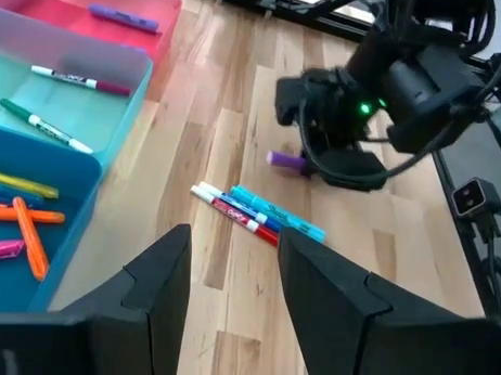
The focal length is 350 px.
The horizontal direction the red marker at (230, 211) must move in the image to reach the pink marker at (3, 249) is left.
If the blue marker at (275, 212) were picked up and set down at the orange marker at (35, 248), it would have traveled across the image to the left.
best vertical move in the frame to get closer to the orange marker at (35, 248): down
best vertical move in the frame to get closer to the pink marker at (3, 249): down
